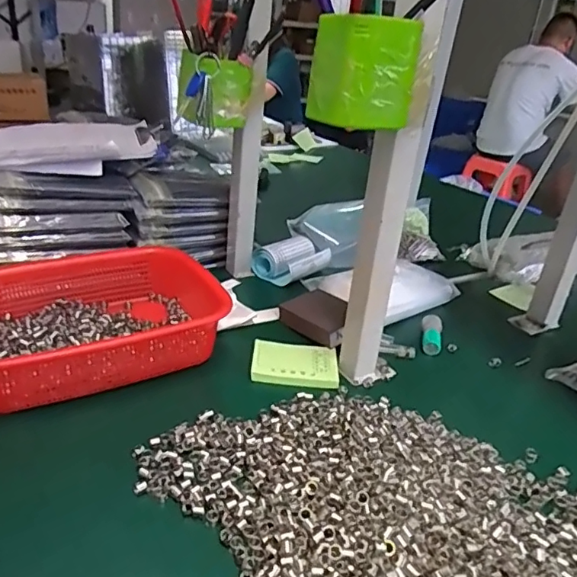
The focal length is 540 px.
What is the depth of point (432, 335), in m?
0.668
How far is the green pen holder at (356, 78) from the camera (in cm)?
44.3
